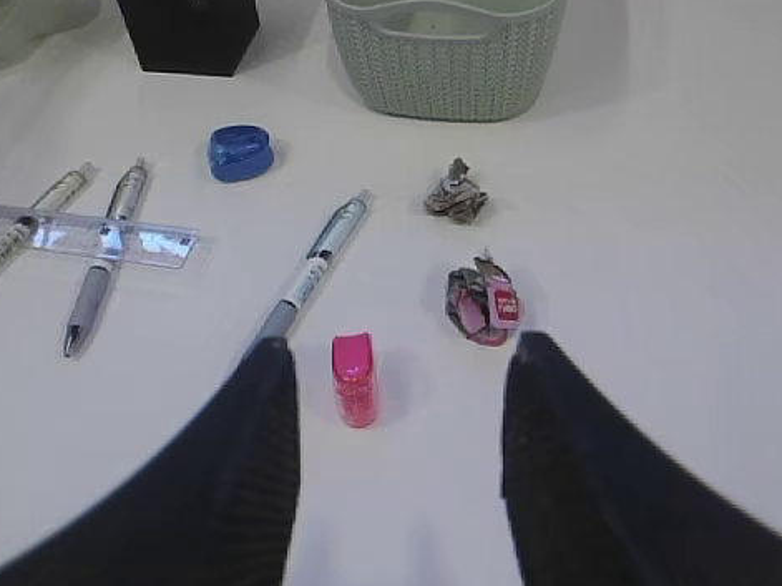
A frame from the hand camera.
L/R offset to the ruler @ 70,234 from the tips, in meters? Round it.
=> It's 0.19 meters to the left.
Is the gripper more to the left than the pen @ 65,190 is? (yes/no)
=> no
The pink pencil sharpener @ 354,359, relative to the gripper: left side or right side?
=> Looks like left.
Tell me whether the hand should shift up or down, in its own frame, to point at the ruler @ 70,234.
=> In the tool frame, the vertical direction toward the ruler @ 70,234 is down.
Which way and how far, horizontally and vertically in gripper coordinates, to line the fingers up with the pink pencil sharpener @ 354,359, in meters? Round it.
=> Move the gripper 0.02 meters to the left and 0.15 meters down.
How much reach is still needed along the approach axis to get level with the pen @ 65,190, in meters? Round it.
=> 0.37 meters in the pointing direction.
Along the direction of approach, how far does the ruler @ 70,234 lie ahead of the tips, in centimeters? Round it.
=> Looks like 34 centimeters.
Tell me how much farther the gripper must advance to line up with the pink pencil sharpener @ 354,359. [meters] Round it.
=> Approx. 0.21 meters.
